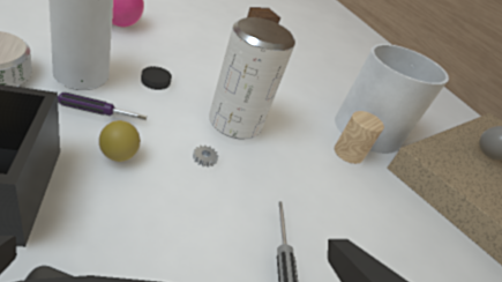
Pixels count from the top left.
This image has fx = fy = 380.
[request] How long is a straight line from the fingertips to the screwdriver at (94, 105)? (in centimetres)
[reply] Approx. 31 cm
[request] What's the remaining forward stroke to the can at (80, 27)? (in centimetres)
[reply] Approx. 28 cm
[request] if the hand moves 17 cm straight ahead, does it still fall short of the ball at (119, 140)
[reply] Yes
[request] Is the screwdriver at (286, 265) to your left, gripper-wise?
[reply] No
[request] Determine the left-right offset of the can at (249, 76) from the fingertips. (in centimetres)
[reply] Right 6 cm
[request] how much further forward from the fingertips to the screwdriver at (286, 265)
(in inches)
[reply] Approx. 7 in
